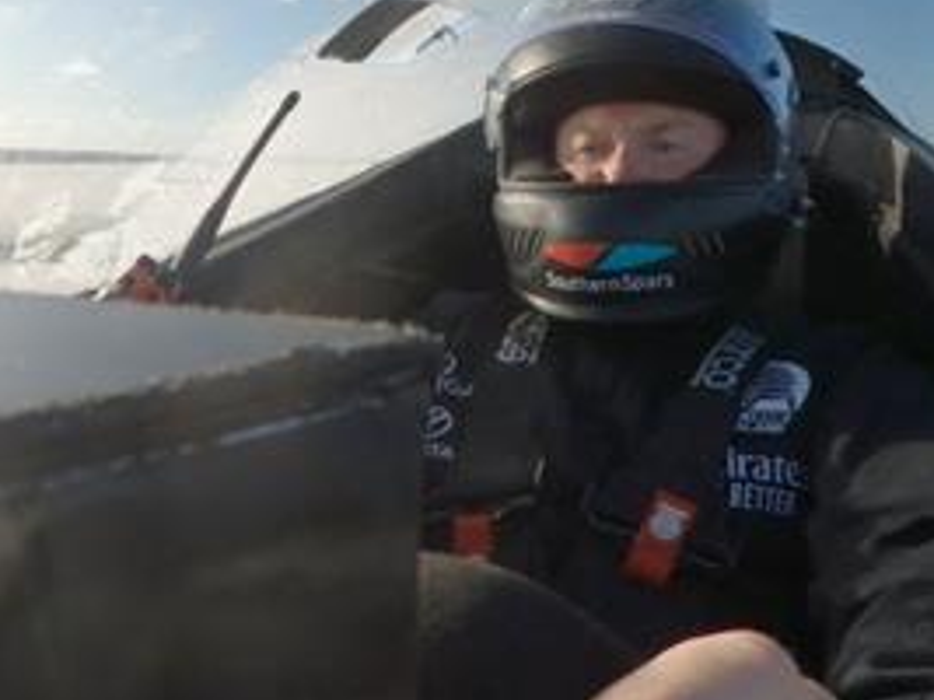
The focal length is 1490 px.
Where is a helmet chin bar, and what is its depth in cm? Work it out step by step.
Location: (641, 246)
Edges: (505, 253), (785, 232)
Size in the image = √((785 − 505)² + (253 − 232)²) = 281 px
Real size ≈ 21.2 cm
Depth = focal length × real size ÷ size in the image = 1490 × 21.2 ÷ 281 = 112.4 cm
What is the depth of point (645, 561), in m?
0.962
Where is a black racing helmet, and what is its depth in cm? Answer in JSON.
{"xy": [641, 222], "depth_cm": 110.9}
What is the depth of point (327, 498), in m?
0.379
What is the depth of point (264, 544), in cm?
37.3
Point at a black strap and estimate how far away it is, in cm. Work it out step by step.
Location: (484, 414)
Edges: (467, 509), (505, 316)
Size in the image = √((505 − 467)² + (509 − 316)²) = 197 px
Real size ≈ 14.6 cm
Depth = focal length × real size ÷ size in the image = 1490 × 14.6 ÷ 197 = 110.4 cm
